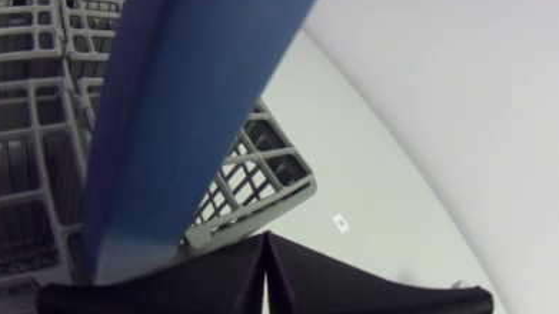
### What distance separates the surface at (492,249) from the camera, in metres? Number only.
0.445

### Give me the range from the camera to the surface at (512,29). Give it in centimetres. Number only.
37.0

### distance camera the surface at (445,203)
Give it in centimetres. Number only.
49.6

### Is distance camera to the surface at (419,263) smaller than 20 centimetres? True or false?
False

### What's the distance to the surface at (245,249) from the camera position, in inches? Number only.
3.3

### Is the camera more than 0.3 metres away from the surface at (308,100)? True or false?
True

